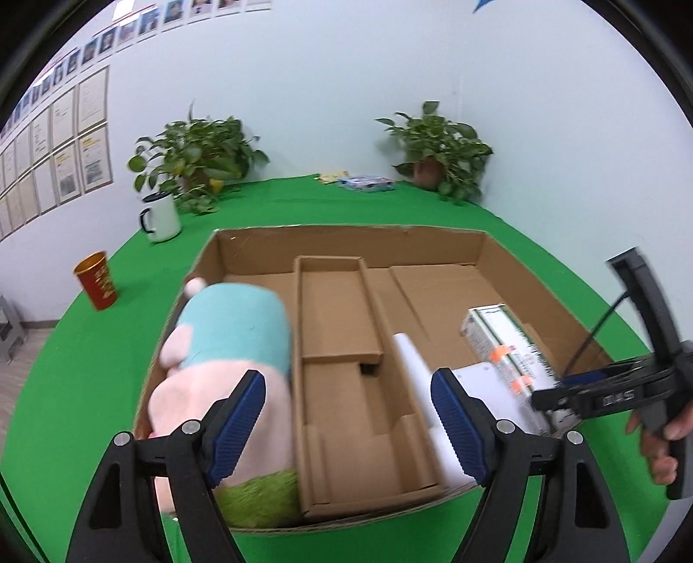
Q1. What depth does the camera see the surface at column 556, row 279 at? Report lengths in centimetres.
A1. Close to 56.6 centimetres.

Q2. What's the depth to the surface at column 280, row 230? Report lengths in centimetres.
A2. I'd say 45.0 centimetres.

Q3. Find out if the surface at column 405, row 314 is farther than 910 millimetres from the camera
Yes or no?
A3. no

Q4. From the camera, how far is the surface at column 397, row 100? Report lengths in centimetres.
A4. The depth is 94.4 centimetres.

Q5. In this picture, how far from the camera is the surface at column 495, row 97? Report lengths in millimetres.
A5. It's 761 millimetres away.

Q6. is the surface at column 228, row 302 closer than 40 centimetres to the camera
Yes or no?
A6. yes

